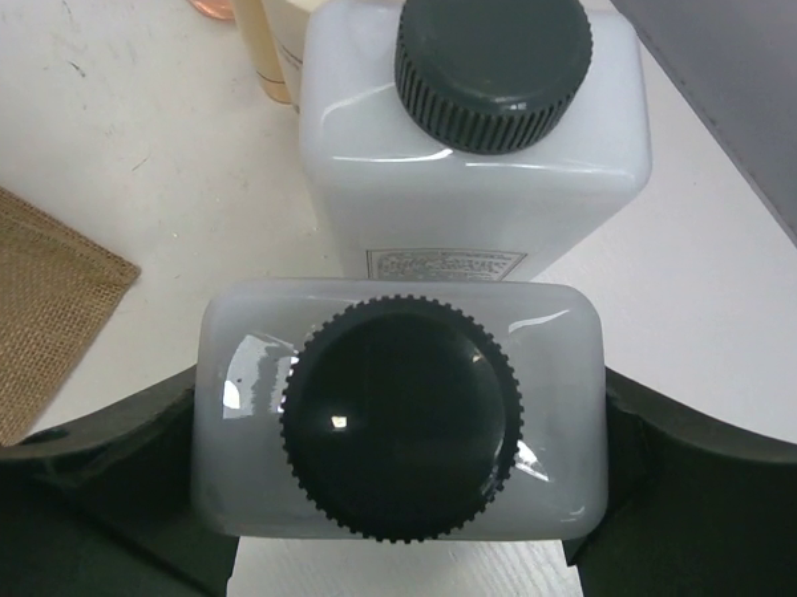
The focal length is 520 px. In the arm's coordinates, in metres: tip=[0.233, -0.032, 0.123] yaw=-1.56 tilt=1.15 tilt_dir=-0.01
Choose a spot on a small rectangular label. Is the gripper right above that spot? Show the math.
Small rectangular label: at (441, 264)
Going straight down, the gripper lands at: (402, 343)
Offset right in the image: about 0.011 m
Offset up in the image: about 0.023 m
Image right, in the arm's axes = (cos(yaw), sin(yaw)) = (cos(-1.56), sin(-1.56)) = (0.011, -1.000)
Image up, in the arm's axes = (-sin(yaw), cos(yaw)) = (1.000, 0.011)
Move = offset right * image right + offset up * image up = 0.011 * (0.011, -1.000) + 0.023 * (1.000, 0.011) = (0.023, -0.011) m
New position = tip + move = (0.233, -0.032) + (0.023, -0.011) = (0.256, -0.043) m
Length of the move = sqrt(0.023^2 + (-0.011)^2) = 0.025 m
Lined up (within 0.02 m)? 0.025 >= 0.02, so no
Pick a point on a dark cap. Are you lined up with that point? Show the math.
Dark cap: at (494, 33)
Going straight down, the gripper lands at: (402, 343)
Offset right in the image: about 0.013 m
Offset up in the image: about 0.042 m
Image right, in the arm's axes = (cos(yaw), sin(yaw)) = (cos(-1.56), sin(-1.56)) = (0.011, -1.000)
Image up, in the arm's axes = (-sin(yaw), cos(yaw)) = (1.000, 0.011)
Move = offset right * image right + offset up * image up = 0.013 * (0.011, -1.000) + 0.042 * (1.000, 0.011) = (0.042, -0.013) m
New position = tip + move = (0.233, -0.032) + (0.042, -0.013) = (0.275, -0.045) m
Length of the move = sqrt(0.042^2 + (-0.013)^2) = 0.044 m
Lined up (within 0.02 m)? 0.044 >= 0.02, so no
